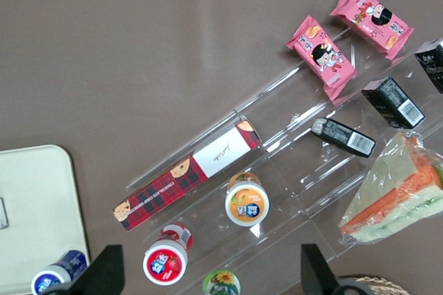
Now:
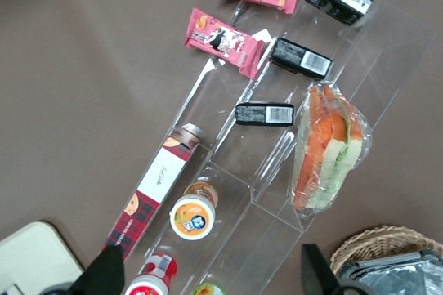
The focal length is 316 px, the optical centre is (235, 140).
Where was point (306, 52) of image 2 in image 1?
[407, 100]
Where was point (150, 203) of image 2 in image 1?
[199, 174]
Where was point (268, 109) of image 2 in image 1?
[354, 134]
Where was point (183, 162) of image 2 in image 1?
[248, 148]
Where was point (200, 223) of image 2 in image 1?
[253, 212]
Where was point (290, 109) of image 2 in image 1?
[372, 143]
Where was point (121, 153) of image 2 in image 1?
[171, 114]
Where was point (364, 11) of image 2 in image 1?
out of view
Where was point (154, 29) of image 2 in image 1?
[256, 15]
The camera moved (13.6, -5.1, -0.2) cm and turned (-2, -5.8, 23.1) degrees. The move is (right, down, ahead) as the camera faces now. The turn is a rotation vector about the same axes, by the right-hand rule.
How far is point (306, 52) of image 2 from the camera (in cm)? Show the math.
Same point in image 1: (407, 100)
Lens distortion: small
Corrected for the turn = (407, 100) rotated by (2, 5.8, -23.1) degrees = (417, 11)
Shift in x = 417 - 306 = 111 px
Pixels from centre = 417 - 235 = 182 px
Depth = (focal length × move right - pixels from centre × move ahead) / shift = (316 × 13.6 - 182 × (-0.2)) / 111 = (4297.6 - (-36.4)) / 111 = 4334 / 111 = 39.0 cm
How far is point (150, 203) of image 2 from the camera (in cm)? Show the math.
Same point in image 1: (199, 174)
Lens distortion: small
Corrected for the turn = (199, 174) rotated by (2, 5.8, -23.1) degrees = (244, 168)
Shift in x = 244 - 150 = 94 px
Pixels from centre = 244 - 235 = 9 px
Depth = (focal length × move right - pixels from centre × move ahead) / shift = (316 × 13.6 - 9 × (-0.2)) / 94 = (4297.6 - (-1.8)) / 94 = 4299.4 / 94 = 45.7 cm
